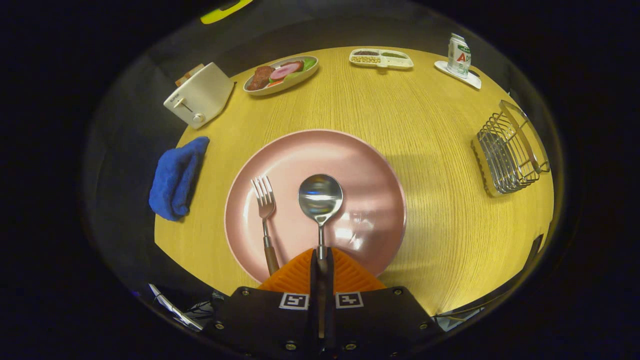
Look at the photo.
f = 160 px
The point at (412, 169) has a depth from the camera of 0.17 metres.
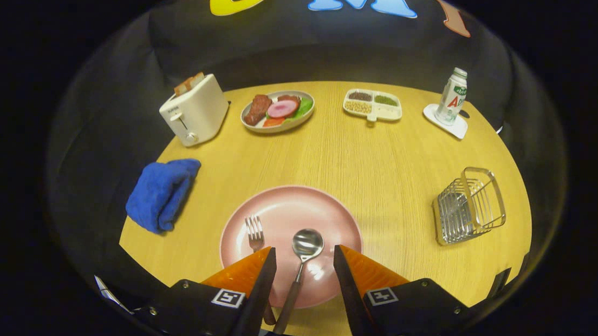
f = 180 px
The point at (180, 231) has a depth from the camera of 0.27 metres.
